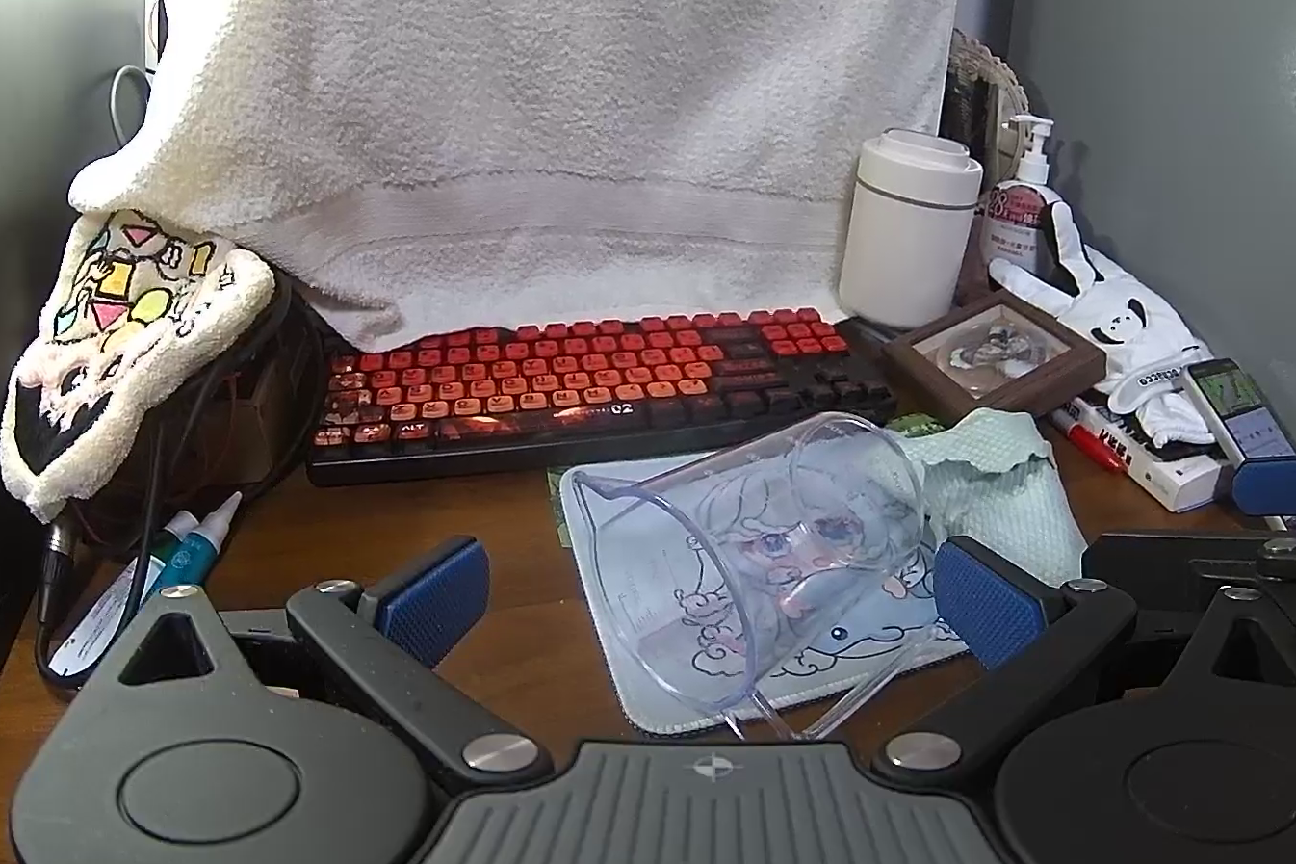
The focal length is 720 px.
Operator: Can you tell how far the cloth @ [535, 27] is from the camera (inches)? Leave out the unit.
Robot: 15.2
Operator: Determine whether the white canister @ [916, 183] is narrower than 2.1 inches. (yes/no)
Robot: no
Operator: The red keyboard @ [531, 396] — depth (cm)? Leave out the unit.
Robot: 38.4
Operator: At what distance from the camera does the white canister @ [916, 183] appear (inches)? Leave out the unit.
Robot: 18.1
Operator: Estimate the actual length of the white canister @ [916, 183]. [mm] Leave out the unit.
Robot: 141
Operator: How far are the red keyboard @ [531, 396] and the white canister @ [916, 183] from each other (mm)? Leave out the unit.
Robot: 284
